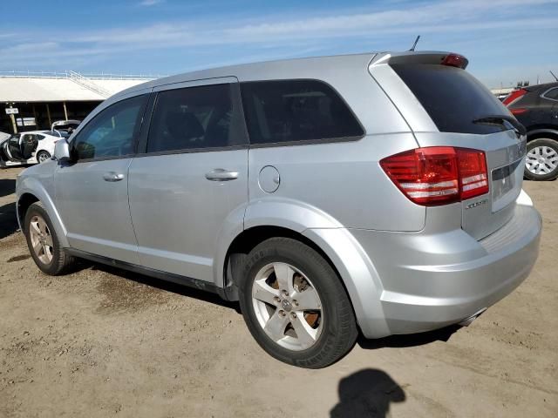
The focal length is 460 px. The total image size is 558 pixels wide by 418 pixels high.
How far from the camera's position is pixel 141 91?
361 cm

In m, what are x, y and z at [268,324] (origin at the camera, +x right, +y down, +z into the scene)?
(-0.06, 0.73, 2.89)

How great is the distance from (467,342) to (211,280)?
174 centimetres

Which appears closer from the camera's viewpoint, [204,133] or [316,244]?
[316,244]

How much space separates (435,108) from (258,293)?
4.89 feet

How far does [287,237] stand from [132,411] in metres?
1.29

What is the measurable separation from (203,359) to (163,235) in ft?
3.01

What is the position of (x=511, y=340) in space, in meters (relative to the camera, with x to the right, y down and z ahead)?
(1.52, 0.86, 3.01)

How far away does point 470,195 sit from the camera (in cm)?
231

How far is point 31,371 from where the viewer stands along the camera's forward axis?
2.97m

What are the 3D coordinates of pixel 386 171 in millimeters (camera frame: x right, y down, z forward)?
(530, -187, 2262)

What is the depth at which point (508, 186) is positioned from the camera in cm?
273

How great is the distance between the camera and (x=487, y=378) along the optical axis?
262cm

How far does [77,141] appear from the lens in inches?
163

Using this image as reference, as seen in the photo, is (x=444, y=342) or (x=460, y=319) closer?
(x=460, y=319)

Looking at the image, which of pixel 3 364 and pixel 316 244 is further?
pixel 3 364

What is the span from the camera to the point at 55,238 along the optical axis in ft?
14.5

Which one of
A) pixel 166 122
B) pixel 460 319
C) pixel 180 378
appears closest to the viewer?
pixel 460 319

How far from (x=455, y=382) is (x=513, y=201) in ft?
3.75

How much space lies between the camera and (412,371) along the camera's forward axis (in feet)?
8.95

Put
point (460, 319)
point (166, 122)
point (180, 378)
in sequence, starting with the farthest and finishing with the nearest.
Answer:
point (166, 122) > point (180, 378) > point (460, 319)

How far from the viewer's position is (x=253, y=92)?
9.57 ft

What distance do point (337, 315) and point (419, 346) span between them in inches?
33.3
